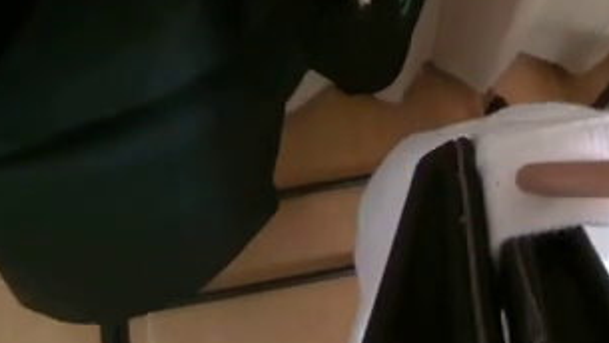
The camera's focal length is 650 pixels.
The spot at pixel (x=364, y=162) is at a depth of 125 centimeters.
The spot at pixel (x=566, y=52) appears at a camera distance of 121 centimeters.
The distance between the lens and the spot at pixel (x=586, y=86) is 126 centimeters.
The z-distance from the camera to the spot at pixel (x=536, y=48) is 119 centimeters.
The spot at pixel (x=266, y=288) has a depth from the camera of 119 centimeters.
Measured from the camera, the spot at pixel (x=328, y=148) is 126 centimeters away.
